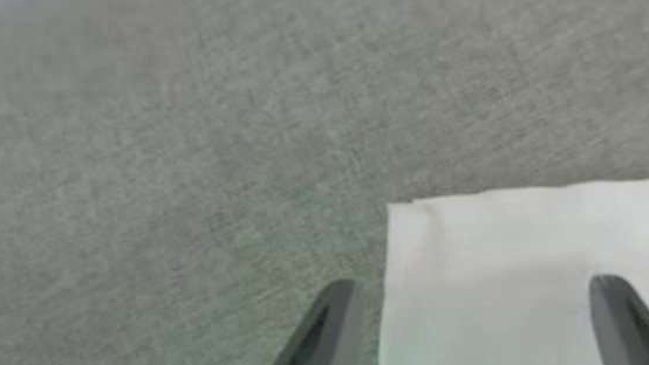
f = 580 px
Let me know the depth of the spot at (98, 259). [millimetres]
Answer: 153 mm.
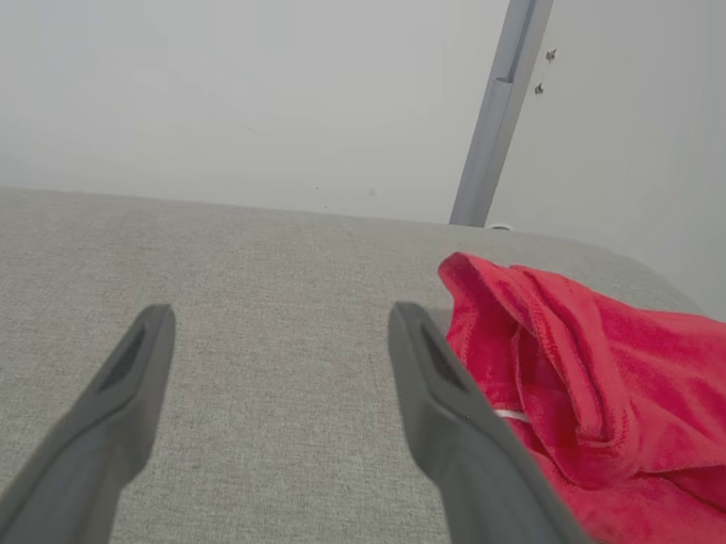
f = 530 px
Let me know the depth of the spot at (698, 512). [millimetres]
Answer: 248 mm.
